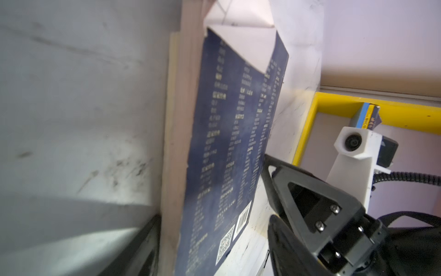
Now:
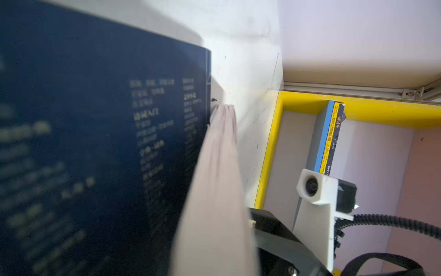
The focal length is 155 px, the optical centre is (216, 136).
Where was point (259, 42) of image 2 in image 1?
[308, 49]
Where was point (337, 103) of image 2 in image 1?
[372, 105]
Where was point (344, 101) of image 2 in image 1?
[379, 104]
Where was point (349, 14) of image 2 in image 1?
[387, 28]
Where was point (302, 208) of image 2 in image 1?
[331, 168]
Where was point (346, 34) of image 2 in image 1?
[384, 44]
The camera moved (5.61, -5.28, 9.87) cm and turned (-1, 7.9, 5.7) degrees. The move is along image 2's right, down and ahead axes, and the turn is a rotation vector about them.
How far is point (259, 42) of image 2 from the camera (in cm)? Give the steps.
Same point in image 1: (308, 49)
Lens distortion: small, but non-square pixels can throw off triangulation
Estimated depth ~ 20.5 cm
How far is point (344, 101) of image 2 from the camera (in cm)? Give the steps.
Same point in image 1: (379, 104)
Lens distortion: small
Corrected for the turn = (379, 104) rotated by (1, -7.9, -5.7) degrees = (337, 92)
Shift in y = 92 - 101 = -9 px, too small to triangulate
Estimated depth ~ 41.0 cm
